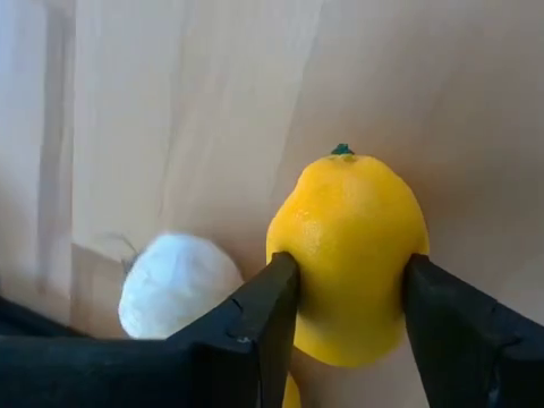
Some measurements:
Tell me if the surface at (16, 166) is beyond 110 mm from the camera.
Yes.
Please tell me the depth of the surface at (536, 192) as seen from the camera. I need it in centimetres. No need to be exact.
12 cm.
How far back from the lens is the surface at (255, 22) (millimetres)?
132 mm.
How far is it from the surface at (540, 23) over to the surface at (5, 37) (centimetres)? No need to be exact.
20 cm.
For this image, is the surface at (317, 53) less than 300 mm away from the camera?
Yes.
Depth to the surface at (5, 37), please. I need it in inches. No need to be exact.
6 in.
